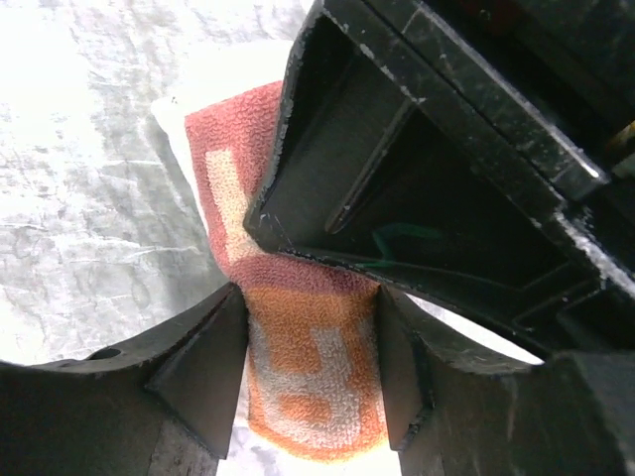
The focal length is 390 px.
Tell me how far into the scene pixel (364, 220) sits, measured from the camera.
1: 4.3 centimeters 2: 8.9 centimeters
2

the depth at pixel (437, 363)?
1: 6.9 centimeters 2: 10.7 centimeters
1

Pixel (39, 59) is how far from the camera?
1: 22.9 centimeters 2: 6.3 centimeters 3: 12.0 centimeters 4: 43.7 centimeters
3

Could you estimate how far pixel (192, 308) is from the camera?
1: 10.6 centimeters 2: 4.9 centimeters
1

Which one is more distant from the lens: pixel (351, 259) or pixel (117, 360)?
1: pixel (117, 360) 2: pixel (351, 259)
2

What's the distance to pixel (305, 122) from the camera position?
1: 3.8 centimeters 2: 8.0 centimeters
2

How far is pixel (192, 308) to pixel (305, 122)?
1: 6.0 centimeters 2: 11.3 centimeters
1

